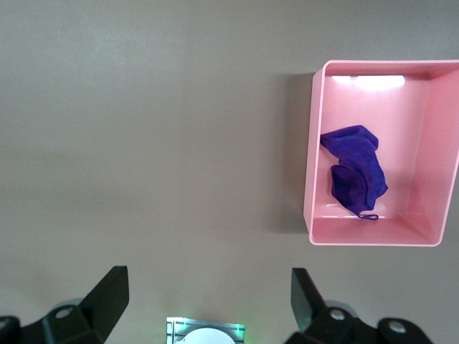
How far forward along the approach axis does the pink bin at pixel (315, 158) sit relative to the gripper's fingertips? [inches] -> The pink bin at pixel (315, 158) is 12.5 inches ahead.
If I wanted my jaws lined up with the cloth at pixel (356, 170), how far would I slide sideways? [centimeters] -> 24.8 centimeters to the right to line up with the cloth at pixel (356, 170).
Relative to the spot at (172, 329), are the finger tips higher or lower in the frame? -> The finger tips are higher in the frame.
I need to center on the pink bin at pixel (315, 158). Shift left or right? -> Right, that's it.
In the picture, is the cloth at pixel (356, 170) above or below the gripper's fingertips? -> In the picture, the cloth at pixel (356, 170) is above the gripper's fingertips.
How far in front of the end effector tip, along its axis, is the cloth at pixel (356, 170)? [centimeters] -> 35.4 centimeters along the approach axis.
